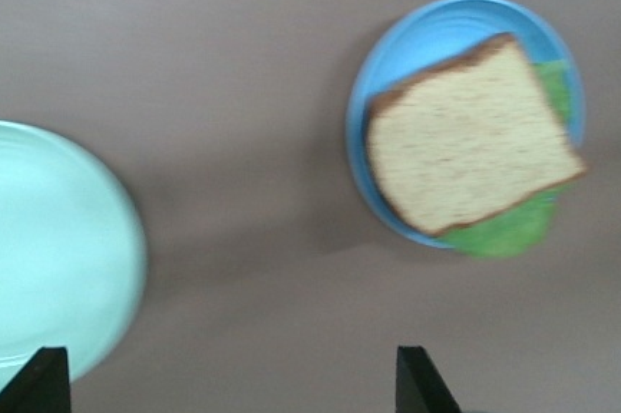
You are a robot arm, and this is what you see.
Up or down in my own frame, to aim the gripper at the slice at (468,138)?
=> up
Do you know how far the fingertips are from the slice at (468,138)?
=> ~0.322 metres
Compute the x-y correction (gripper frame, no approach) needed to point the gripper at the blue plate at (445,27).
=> right by 0.147 metres, up by 0.132 metres
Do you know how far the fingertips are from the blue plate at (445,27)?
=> ~0.345 metres
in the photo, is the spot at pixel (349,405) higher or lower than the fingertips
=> lower
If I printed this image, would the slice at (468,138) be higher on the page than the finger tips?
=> yes
